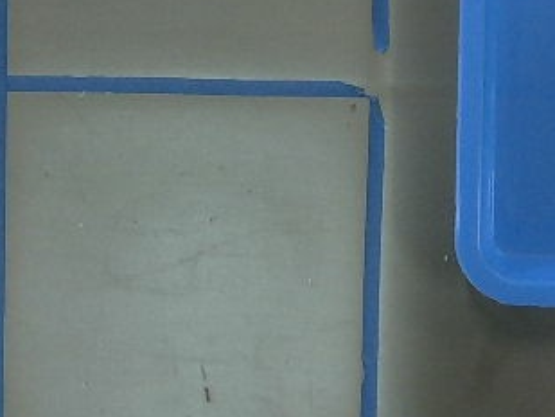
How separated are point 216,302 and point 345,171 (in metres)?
0.116

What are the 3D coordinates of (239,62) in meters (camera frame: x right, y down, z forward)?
(-0.023, -0.091, 0.514)

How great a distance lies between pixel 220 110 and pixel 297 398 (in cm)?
18.7

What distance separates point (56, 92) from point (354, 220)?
205 mm

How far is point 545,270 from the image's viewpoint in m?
0.494

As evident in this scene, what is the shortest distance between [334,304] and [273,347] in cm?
4.7

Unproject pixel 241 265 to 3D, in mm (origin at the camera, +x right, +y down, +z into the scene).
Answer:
(-22, 35, 528)

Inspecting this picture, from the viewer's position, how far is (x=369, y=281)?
51.9 cm

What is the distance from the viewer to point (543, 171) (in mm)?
497

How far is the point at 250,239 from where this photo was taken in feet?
1.724

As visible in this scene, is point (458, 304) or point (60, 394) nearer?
point (458, 304)

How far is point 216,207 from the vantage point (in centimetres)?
52.6

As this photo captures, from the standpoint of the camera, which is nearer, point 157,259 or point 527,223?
point 527,223

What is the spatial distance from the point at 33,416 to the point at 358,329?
218 millimetres

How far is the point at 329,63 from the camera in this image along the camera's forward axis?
0.507 metres

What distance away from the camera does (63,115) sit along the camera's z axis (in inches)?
20.95

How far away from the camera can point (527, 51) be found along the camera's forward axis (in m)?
0.491

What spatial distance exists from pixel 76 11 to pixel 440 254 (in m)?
0.274

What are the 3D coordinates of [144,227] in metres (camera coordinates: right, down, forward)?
(-0.084, 0.012, 0.533)

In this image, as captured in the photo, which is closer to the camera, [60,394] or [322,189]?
[322,189]

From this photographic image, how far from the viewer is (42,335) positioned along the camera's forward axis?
0.549 meters
